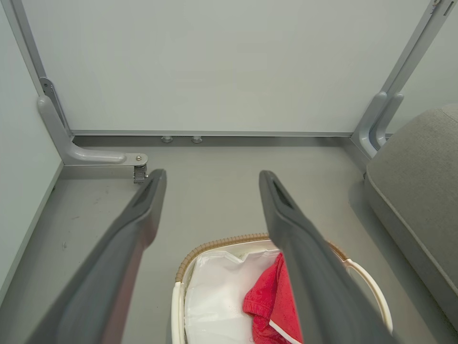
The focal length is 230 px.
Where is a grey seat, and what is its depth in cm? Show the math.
Position in the image: (438, 178)
Opposite edges: (438, 108), (438, 303)
Size in the image = 303 − 108 = 195 px
True size ≈ 40.0 cm
Distance from the camera = focal length × true size ÷ size in the image = 230 × 40.0 ÷ 195 = 47.2 cm
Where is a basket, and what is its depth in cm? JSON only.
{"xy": [254, 242], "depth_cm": 41.1}
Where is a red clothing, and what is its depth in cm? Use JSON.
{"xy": [268, 305], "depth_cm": 37.7}
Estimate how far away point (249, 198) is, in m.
0.66
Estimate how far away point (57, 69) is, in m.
0.55
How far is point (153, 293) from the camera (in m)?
0.46
